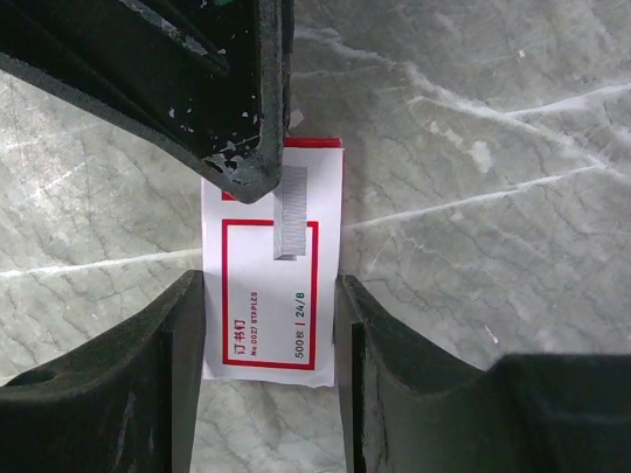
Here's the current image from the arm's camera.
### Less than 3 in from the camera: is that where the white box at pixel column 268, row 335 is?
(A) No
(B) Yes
A

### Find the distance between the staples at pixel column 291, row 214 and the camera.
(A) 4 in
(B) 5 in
B

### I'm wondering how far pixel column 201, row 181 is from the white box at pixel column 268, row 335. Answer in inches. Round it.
2 in

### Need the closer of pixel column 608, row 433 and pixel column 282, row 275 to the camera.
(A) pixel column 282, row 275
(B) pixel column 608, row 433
B

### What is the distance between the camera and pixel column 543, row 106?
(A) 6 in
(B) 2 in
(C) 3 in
A

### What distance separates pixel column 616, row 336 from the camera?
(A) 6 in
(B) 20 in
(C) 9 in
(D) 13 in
A

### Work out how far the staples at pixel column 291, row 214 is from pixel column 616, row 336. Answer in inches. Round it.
4 in

